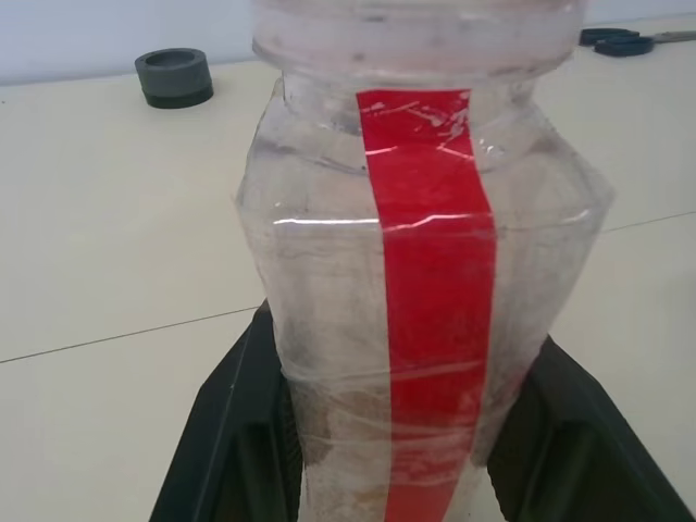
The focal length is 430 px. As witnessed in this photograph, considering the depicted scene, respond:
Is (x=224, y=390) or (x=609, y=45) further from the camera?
(x=609, y=45)

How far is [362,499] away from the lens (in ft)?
0.233

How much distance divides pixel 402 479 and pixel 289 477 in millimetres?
18

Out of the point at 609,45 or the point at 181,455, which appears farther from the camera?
the point at 609,45

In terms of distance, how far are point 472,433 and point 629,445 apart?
0.022m

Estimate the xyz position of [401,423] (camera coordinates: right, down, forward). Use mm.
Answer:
(8, 23, 62)

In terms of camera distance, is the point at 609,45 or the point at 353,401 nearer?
the point at 353,401

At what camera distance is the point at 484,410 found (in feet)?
0.208

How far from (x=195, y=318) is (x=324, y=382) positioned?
0.164 meters

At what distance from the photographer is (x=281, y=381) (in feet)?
0.210

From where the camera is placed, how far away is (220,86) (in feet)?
1.457

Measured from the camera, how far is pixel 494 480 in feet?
0.235

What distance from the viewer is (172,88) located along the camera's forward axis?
39.9 cm

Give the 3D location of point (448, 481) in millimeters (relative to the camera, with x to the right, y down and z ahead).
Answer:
(16, 35, 69)

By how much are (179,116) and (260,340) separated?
1.253ft

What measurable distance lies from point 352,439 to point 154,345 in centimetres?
16.2

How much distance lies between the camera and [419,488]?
68 mm

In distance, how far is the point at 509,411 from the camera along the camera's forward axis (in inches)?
2.60

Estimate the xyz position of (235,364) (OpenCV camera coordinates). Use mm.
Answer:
(-18, 16, 67)

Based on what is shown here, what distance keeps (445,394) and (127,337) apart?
18.5cm

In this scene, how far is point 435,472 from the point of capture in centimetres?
6.7
